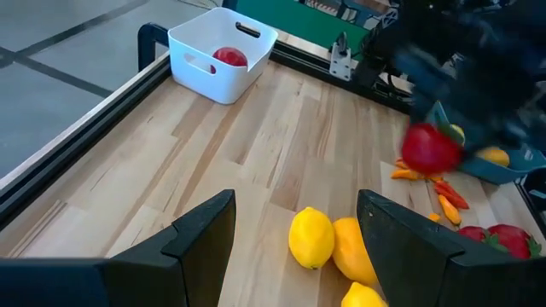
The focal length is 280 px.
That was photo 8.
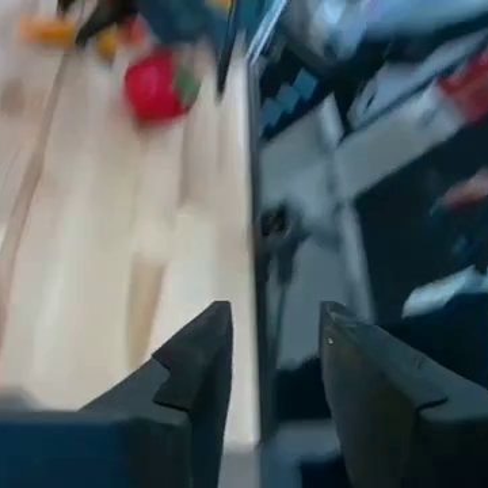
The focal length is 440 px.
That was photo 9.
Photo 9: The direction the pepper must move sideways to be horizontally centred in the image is right.
